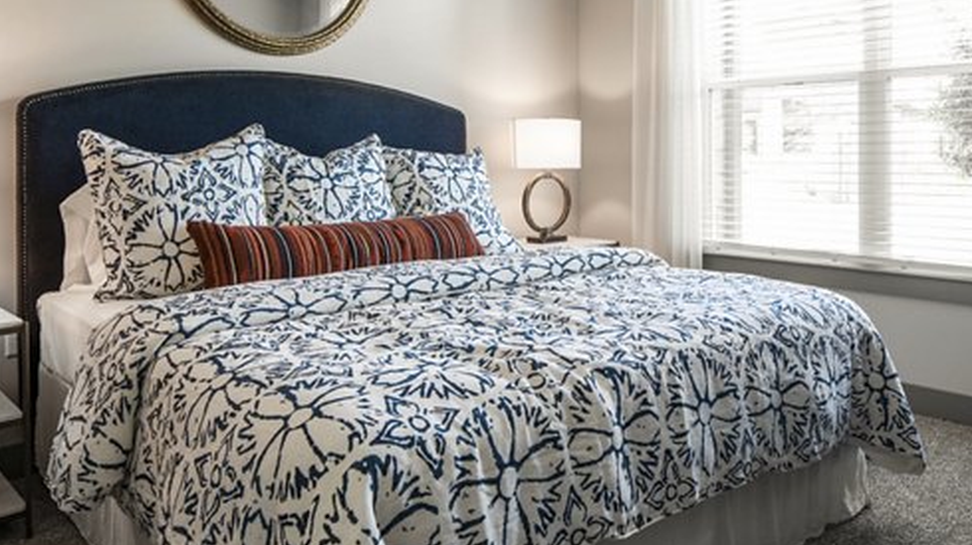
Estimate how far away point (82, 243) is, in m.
2.700
